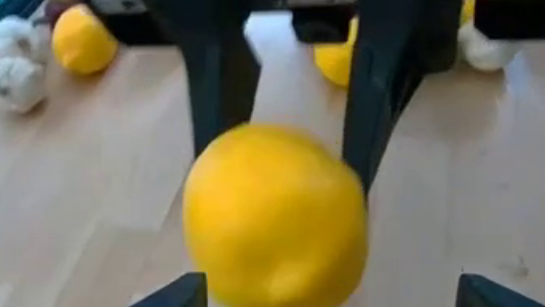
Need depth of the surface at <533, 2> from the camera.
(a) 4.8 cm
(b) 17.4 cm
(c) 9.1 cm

b

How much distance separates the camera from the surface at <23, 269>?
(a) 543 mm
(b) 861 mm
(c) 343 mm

c

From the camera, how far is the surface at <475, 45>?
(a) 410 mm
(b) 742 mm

a

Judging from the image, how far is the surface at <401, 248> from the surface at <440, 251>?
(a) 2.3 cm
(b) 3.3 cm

a

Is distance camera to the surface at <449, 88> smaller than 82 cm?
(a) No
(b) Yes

b

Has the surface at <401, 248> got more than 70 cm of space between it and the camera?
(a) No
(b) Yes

a

